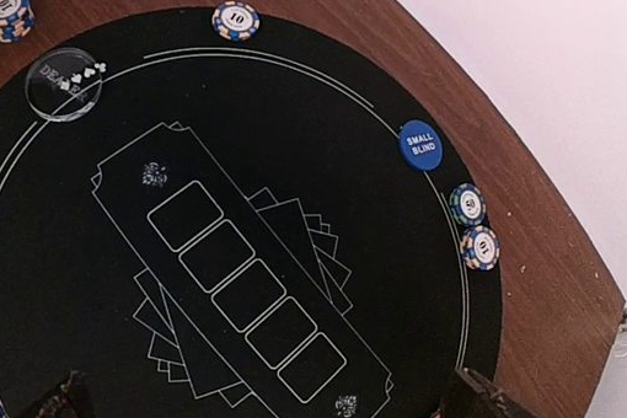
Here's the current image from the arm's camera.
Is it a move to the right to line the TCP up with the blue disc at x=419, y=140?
Yes.
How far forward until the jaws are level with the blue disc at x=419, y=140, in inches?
11.2 in.
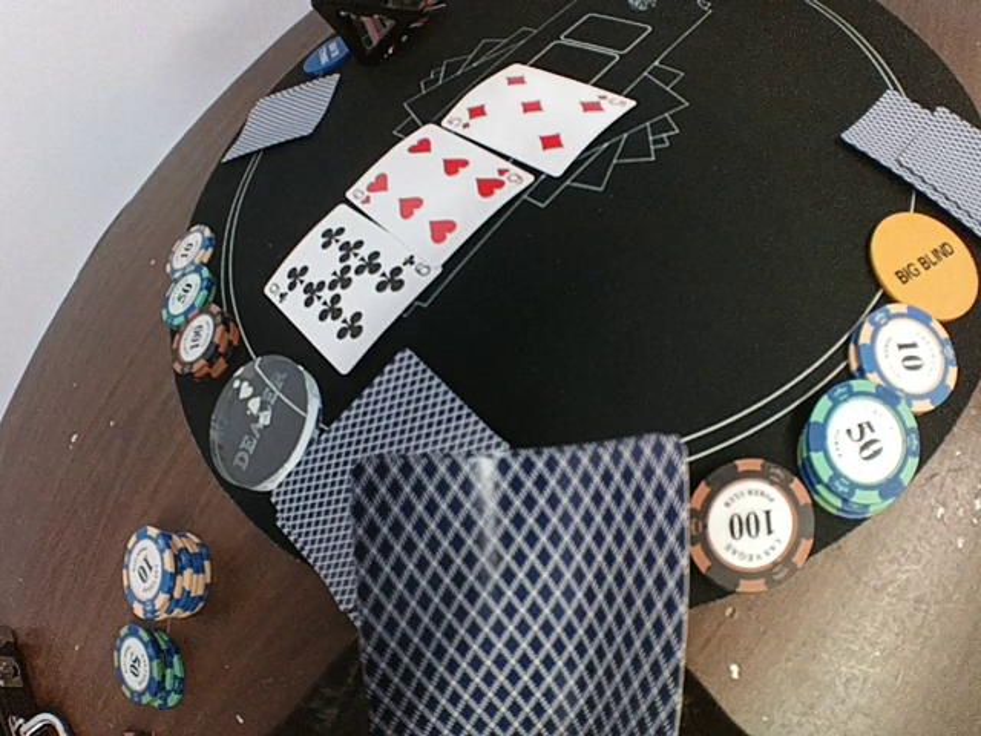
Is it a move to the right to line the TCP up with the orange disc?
Yes.
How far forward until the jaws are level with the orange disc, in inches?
3.6 in.
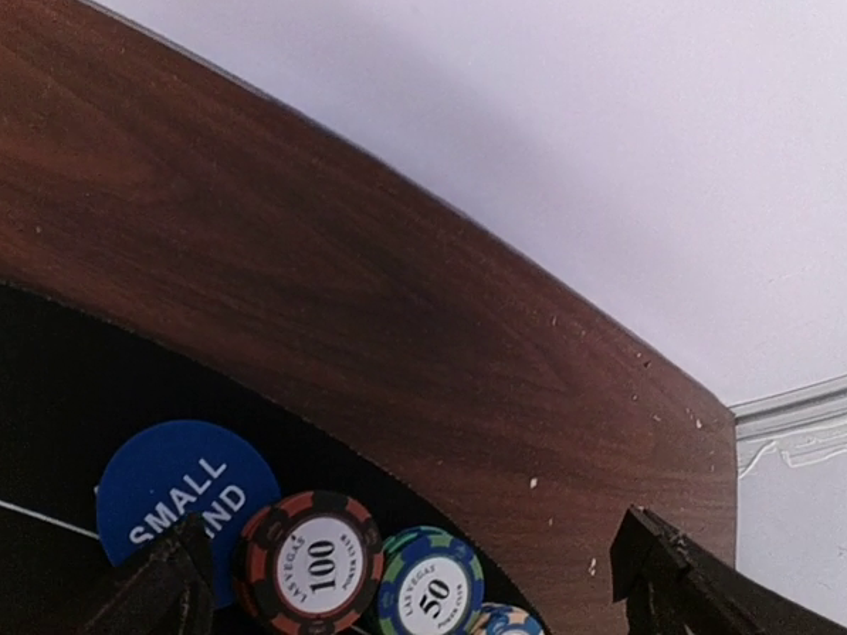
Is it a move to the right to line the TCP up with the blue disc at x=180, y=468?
No.
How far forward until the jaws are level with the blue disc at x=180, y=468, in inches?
0.5 in.
